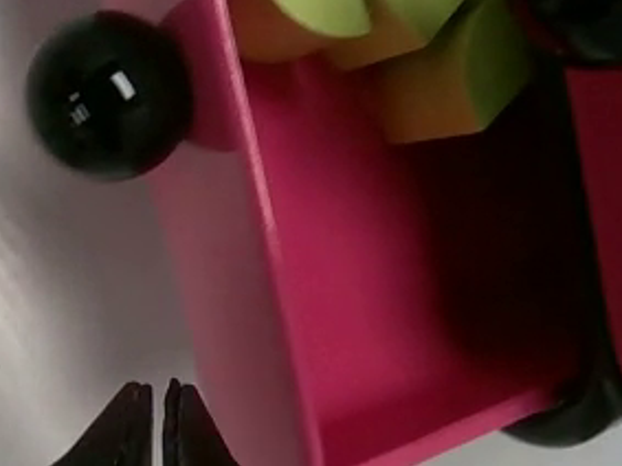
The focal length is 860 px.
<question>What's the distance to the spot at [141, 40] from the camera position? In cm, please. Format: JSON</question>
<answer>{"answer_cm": 14.9}</answer>
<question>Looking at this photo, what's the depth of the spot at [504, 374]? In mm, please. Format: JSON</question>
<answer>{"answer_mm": 200}</answer>
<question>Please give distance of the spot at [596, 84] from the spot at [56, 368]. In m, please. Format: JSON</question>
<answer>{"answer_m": 0.162}</answer>
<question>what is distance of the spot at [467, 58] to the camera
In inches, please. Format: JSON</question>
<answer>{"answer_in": 7.1}</answer>
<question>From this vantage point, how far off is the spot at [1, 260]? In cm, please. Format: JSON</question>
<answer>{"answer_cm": 23.4}</answer>
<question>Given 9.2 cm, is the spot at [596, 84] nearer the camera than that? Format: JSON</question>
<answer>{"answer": false}</answer>
